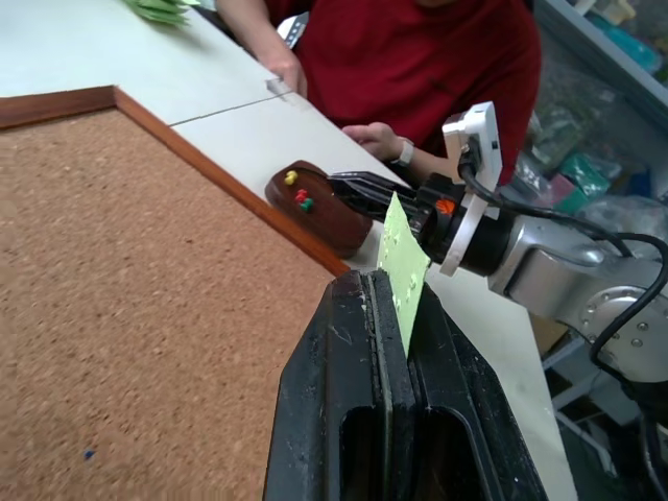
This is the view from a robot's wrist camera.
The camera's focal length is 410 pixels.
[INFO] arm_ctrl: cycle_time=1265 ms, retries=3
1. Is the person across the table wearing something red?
Yes, a red shirt.
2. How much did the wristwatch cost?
Can't tell from the photo.
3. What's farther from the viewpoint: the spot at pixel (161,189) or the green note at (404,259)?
spot at pixel (161,189)
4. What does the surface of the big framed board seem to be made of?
Cork.
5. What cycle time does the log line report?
The log line reports a cycle time of 1265 ms.
